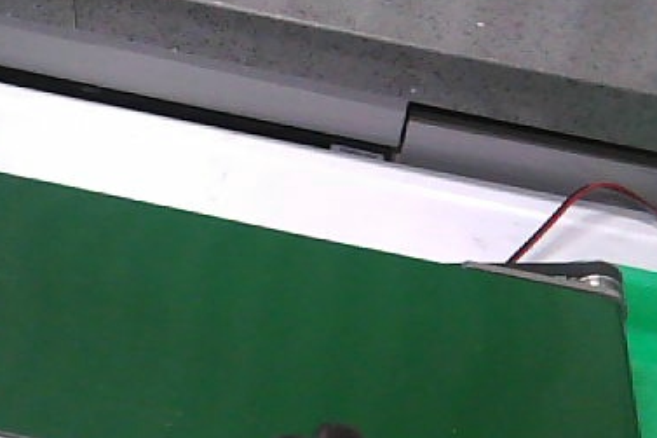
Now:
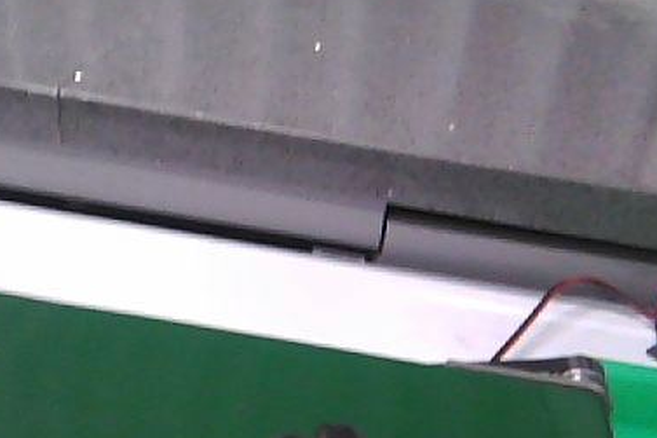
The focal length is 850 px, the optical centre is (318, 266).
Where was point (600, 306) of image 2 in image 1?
[621, 212]
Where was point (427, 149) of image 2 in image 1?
[452, 45]
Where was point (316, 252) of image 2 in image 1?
[333, 148]
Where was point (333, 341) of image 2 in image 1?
[348, 239]
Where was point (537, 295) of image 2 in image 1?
[558, 200]
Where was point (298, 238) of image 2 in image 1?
[316, 133]
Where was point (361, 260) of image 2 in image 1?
[380, 159]
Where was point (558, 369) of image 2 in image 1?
[576, 273]
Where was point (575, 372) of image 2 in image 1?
[593, 278]
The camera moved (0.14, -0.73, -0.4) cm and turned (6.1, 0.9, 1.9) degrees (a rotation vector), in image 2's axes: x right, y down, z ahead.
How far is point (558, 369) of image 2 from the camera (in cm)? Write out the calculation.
In image 1: (576, 273)
Lens distortion: small
Without the rotation = (576, 273) rotated by (-6.1, -0.9, -1.9) degrees = (565, 355)
Parallax in y = 355 - 369 = -14 px
Pixels from centre = 355 - 266 = 89 px
Depth = (focal length · move down - pixels from centre · move ahead) / parallax = (850 · (-0.73) - 89 · (-0.4)) / (-14) = (-620.5 - (-35.6)) / (-14) = -584.9 / (-14) = 41.8 cm
